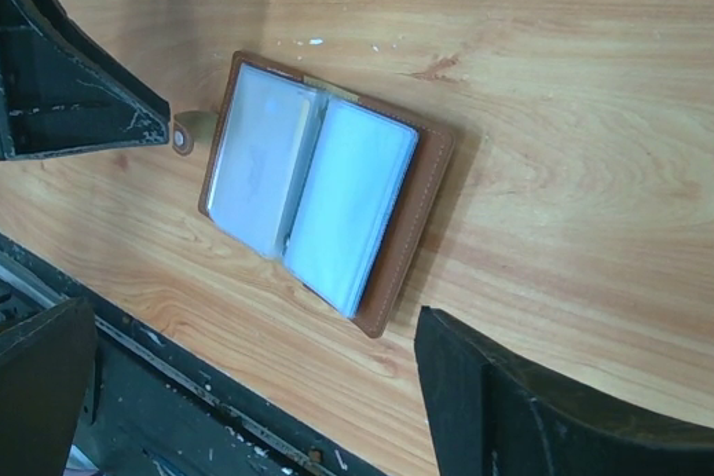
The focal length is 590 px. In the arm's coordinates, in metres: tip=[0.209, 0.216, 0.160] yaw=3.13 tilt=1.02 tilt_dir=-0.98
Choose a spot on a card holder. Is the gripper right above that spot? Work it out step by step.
Card holder: at (434, 136)
Going straight down, the gripper lands at: (495, 258)
Offset right in the image ≈ -0.022 m
Offset up in the image ≈ 0.053 m
Image right, in the arm's axes = (cos(yaw), sin(yaw)) = (cos(3.13), sin(3.13)) = (-1.000, 0.012)
Image up, in the arm's axes = (-sin(yaw), cos(yaw)) = (-0.012, -1.000)
Move = offset right · image right + offset up · image up = -0.022 · (-1.000, 0.012) + 0.053 · (-0.012, -1.000) = (0.021, -0.053) m
Goal = tip + move = (0.209, 0.216) + (0.021, -0.053) = (0.230, 0.163) m
Length of the move = √(0.021² + (-0.053)²) = 0.057 m
Lined up (within 0.02 m)? 0.057 ≥ 0.02, so no
